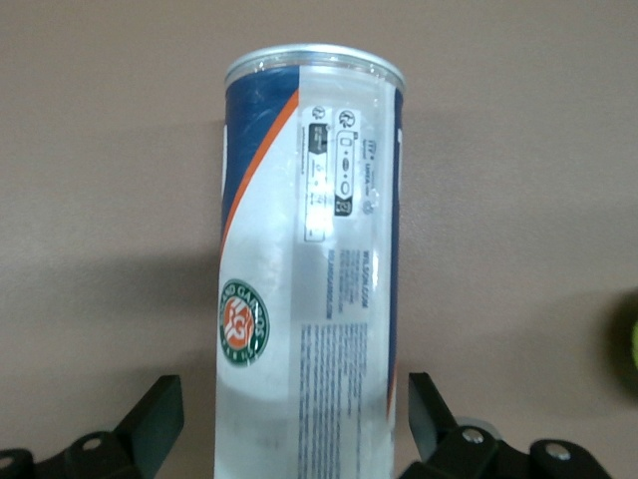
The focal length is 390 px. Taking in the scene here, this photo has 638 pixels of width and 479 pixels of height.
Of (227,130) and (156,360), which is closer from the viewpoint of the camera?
(227,130)

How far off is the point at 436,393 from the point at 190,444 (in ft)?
0.45

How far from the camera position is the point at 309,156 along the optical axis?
12.8 centimetres

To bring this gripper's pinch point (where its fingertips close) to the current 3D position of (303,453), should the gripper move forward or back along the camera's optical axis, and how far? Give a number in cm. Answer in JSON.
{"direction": "back", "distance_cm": 3.7}

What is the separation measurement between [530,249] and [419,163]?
0.08 m

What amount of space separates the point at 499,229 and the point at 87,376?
22.8 cm

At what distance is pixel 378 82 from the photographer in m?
0.14

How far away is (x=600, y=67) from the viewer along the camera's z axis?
208 millimetres

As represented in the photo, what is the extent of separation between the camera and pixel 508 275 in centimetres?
20.4

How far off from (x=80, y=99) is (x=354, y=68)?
0.15 metres

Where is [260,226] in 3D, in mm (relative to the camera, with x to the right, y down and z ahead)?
(-20, -5, 130)

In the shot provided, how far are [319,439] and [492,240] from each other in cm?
13.7

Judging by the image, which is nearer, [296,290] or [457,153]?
[296,290]

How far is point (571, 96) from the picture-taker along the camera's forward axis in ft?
0.68

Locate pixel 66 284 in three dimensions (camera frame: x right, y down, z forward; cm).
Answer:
(-13.0, 2.2, 19.5)

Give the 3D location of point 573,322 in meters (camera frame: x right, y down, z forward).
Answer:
(0.136, 0.044, 0.205)

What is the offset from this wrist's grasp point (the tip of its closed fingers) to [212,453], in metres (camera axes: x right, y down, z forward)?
(-0.045, 0.050, 0.034)

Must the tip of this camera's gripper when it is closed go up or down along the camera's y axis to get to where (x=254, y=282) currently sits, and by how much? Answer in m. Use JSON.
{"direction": "up", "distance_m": 0.046}

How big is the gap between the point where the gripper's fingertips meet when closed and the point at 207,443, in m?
0.07

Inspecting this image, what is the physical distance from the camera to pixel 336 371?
0.13 metres

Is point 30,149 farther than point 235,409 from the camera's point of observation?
Yes

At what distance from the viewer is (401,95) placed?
147 mm

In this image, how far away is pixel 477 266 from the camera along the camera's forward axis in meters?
0.20

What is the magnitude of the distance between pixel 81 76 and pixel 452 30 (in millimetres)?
196

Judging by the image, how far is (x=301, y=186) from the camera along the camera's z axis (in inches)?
5.05
